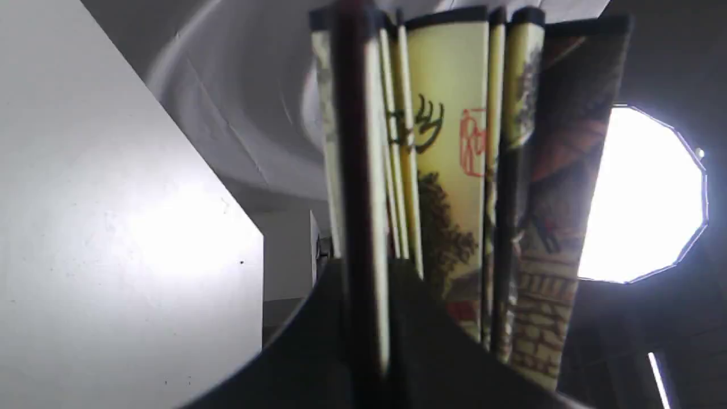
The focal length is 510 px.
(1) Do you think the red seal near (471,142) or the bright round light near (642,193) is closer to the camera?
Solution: the red seal
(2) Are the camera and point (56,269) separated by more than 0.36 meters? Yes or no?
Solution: no
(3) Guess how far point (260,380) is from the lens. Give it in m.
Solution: 0.068 meters
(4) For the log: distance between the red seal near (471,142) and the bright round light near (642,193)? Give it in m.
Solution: 2.656 meters
